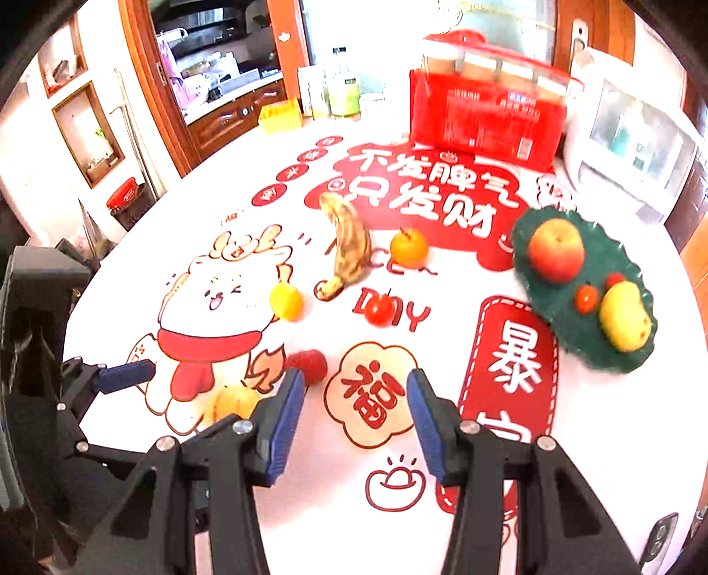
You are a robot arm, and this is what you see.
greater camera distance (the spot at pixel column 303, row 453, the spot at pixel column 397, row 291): The spot at pixel column 397, row 291.
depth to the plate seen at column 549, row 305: 21.7 cm.
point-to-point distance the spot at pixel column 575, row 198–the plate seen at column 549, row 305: 30.4 cm.
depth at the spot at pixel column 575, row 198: 33.7 cm.
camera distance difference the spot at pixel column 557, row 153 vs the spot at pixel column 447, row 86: 9.9 cm.
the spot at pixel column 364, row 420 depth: 19.9 cm.
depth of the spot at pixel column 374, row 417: 19.9 cm.
